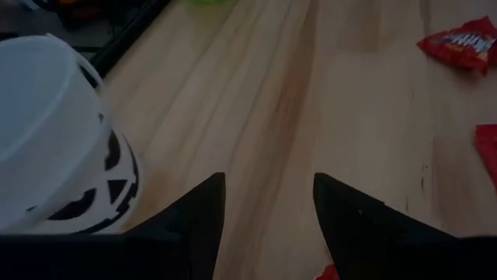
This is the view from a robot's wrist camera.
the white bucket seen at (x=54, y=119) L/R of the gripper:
Left.
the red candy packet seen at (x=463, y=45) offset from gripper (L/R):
Right 7.5 in.
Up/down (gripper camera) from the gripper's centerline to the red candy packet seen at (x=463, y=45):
Up.
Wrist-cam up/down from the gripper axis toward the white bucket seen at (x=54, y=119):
Up.
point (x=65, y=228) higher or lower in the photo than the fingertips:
Lower.
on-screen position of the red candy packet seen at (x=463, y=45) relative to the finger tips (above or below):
Above.
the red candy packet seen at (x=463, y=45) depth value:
9.2 in.
